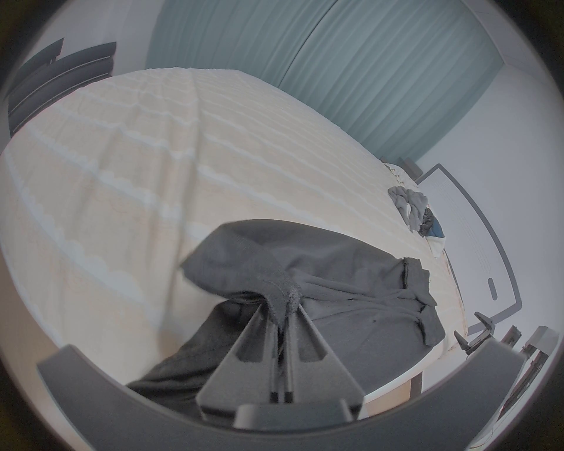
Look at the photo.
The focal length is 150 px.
The spot at pixel [199, 146] lies at roughly 0.179 meters from the camera.
From the viewpoint of this photo, the spot at pixel [305, 102] is 1.145 meters away.
Relative to the camera, the spot at pixel [400, 166] is deeper than the spot at pixel [162, 172] by 1.314 meters.
From the spot at pixel [381, 120] to the spot at pixel [305, 102] it is 0.762 meters.
The camera's distance to the spot at pixel [162, 276] comes out to 0.093 meters.
In camera coordinates, the spot at pixel [180, 141] has a depth of 0.169 meters.
The estimated distance from the spot at pixel [400, 166] to the spot at pixel [162, 276] is 2.159 meters.
A string stretched from the spot at pixel [162, 172] to the spot at pixel [180, 141] would measure 0.066 meters.
